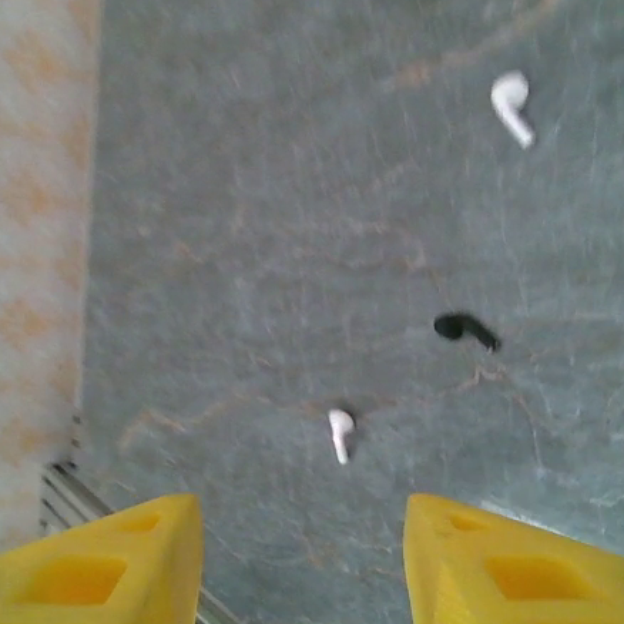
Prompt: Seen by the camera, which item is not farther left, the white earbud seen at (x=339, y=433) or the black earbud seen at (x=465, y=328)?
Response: the black earbud

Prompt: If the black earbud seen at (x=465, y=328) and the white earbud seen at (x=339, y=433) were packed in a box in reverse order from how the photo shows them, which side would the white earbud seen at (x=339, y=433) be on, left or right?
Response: right

